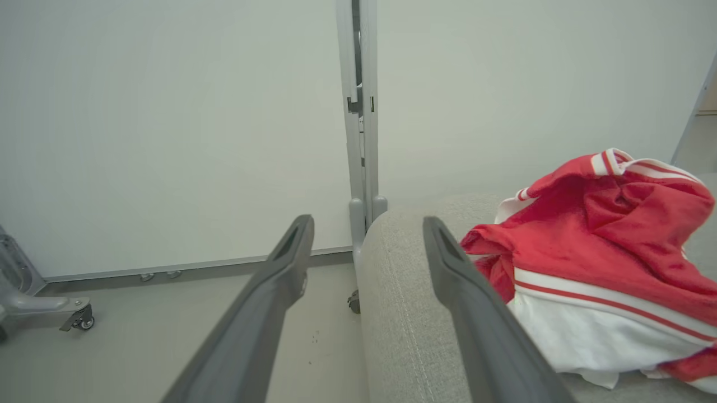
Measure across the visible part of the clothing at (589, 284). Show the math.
True size: about 17.2 cm
Edges: (589, 155), (589, 380)
Apparent size = 380 - 155 = 225 px
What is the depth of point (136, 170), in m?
0.68
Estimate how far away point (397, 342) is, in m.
0.29
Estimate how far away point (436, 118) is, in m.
0.70
